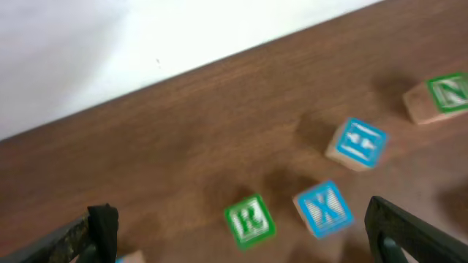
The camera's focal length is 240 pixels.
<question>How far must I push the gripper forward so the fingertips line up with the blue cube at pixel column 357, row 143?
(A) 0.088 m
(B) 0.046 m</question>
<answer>A</answer>
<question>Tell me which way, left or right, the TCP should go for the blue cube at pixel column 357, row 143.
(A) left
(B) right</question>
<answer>B</answer>
